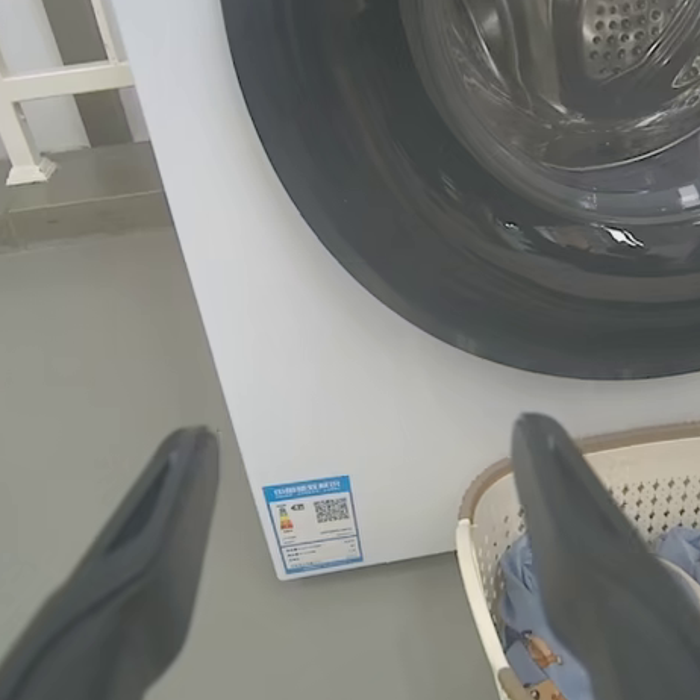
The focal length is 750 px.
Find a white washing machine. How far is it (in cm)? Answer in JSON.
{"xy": [618, 52], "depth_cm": 45.0}
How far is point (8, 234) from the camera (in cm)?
110.5
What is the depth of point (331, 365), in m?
0.485
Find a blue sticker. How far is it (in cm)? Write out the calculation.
Location: (308, 506)
Edge pixels: (273, 531), (354, 519)
Apparent span = √((354 − 273)² + (531 − 519)²) = 82 px
Physical span ≈ 6.1 cm
Depth = focal length × physical span / apparent span = 750 × 6.1 / 82 = 55.8 cm
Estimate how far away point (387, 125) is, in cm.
39.0
